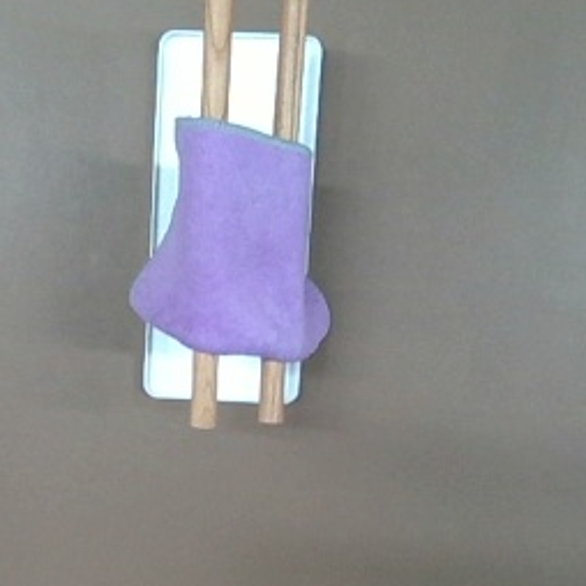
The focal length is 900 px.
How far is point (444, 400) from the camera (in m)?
0.619
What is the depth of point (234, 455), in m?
0.630
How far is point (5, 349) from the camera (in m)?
0.623
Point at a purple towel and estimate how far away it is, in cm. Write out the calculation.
Position in the image: (224, 284)
Edge pixels: (218, 353), (276, 139)
Span in pixels = √((276 - 218)² + (353 - 139)²) = 222 px
True span ≈ 11.8 cm
Depth = focal length × true span / span in pixels = 900 × 11.8 / 222 = 47.8 cm
